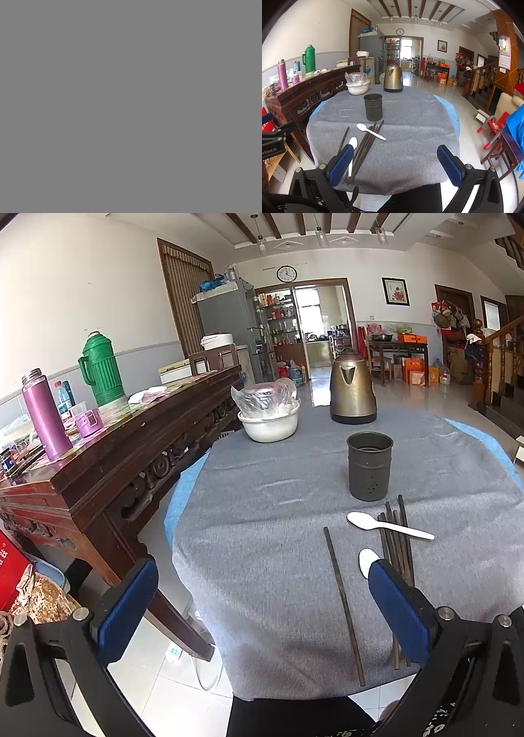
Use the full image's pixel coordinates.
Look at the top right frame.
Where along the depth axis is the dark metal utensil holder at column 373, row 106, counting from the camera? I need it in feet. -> It's about 1.3 feet away.
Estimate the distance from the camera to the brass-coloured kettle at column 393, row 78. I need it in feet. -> Roughly 2.3 feet.
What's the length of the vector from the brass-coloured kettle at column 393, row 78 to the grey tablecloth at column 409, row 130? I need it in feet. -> ~1.5 feet
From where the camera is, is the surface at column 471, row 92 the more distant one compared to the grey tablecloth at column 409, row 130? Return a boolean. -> True
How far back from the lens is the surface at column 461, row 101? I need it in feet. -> It's 7.6 feet away.
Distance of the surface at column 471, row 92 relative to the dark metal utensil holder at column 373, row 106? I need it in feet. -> Straight line: 10.5 feet.
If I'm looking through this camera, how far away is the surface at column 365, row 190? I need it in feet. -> The depth is 0.7 feet.
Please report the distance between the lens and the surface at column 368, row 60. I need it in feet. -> It's 7.0 feet away.
